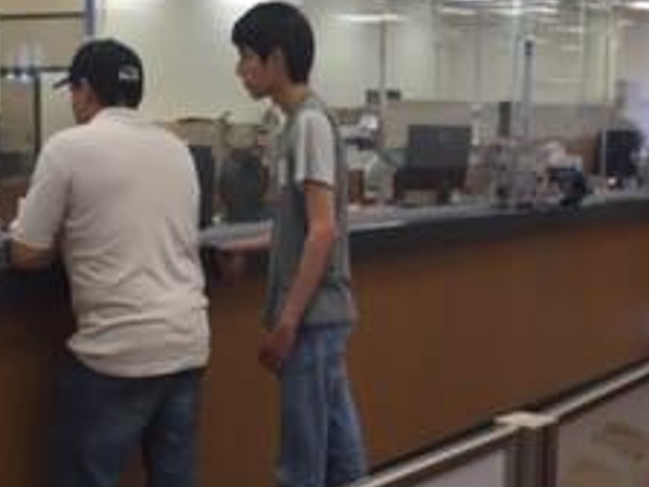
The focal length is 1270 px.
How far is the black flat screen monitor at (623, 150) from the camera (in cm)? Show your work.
Edges: (620, 126), (620, 182)
Real size ≈ 31.1 cm
Apparent size = 182 - 126 = 56 px
Depth = focal length * real size / apparent size = 1270 * 31.1 / 56 = 705.3 cm
